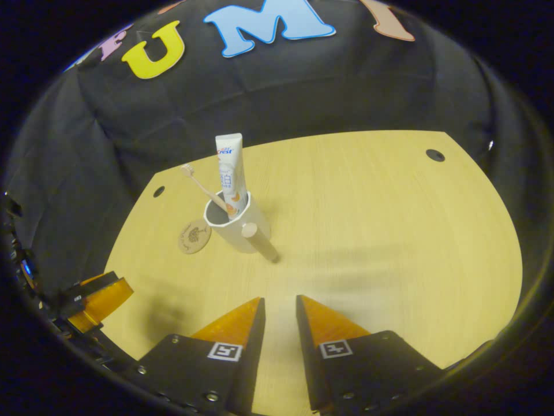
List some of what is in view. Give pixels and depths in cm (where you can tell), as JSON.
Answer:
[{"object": "cup", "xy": [232, 233], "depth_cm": 26.1}, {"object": "coaster", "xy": [194, 237], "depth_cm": 38.4}, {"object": "toothbrush", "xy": [201, 186]}, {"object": "handle", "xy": [259, 241], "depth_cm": 22.8}, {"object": "desktop", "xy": [400, 231], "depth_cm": 25.3}]

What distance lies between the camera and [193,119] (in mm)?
577

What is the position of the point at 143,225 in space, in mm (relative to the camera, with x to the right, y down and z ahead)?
(-434, 59, 489)

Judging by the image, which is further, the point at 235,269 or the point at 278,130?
the point at 278,130

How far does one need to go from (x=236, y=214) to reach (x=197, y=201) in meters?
0.275

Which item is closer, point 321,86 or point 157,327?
point 157,327

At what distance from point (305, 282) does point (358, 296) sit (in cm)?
8.3

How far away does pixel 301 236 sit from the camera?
312 mm

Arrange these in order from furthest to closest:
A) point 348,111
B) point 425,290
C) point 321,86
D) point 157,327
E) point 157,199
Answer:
point 157,199
point 348,111
point 321,86
point 157,327
point 425,290

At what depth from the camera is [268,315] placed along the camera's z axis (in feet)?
0.761

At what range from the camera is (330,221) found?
31.3 centimetres

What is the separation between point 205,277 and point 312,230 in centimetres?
22.1

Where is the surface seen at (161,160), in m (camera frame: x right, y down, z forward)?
(-0.562, -0.266, 0.747)

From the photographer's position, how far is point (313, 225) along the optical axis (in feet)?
1.043

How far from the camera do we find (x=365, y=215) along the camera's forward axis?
0.974 feet

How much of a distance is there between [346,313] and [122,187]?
1.203 m

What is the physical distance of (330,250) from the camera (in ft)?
0.906

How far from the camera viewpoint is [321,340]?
0.073m
